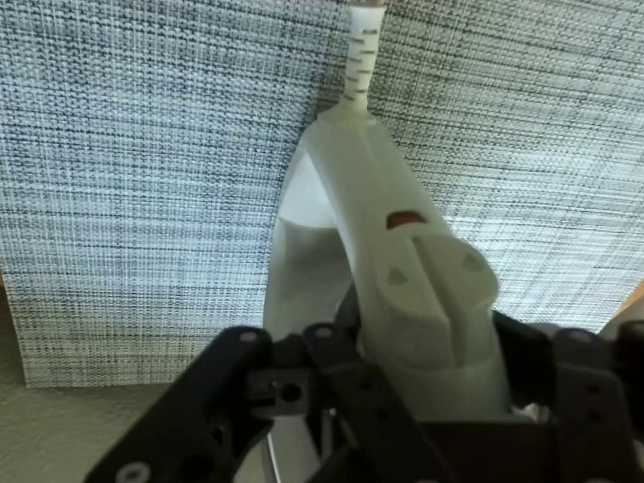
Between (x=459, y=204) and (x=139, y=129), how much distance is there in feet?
0.594

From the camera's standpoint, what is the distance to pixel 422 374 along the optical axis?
0.119 m

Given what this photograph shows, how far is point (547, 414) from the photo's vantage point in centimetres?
8.9

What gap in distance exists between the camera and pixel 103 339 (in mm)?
308

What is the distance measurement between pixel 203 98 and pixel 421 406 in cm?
17.0

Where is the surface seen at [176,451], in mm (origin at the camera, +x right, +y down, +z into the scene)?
(-26, 37, 86)

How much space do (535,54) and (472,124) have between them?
43mm

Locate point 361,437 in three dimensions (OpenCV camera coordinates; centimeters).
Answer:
(0.7, 3.3, 8.3)

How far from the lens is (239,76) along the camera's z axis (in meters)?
0.222

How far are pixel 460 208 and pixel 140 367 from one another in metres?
0.235

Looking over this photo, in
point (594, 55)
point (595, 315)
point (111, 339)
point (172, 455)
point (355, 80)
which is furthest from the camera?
point (595, 315)

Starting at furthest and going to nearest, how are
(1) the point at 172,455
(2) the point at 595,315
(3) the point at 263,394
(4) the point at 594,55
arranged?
(2) the point at 595,315
(4) the point at 594,55
(3) the point at 263,394
(1) the point at 172,455

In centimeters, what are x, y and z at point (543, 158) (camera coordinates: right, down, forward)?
(12.6, -4.7, 28.4)

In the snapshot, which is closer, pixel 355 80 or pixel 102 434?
pixel 355 80

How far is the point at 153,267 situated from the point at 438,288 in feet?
0.649

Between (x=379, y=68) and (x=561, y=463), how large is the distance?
194mm

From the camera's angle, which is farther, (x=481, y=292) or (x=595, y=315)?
(x=595, y=315)

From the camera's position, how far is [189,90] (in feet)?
0.728

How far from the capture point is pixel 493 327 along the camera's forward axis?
0.423 ft

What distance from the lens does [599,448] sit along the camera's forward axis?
79 millimetres

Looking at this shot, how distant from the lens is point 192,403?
0.098m

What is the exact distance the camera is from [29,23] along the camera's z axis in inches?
7.56

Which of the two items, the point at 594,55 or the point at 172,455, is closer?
the point at 172,455
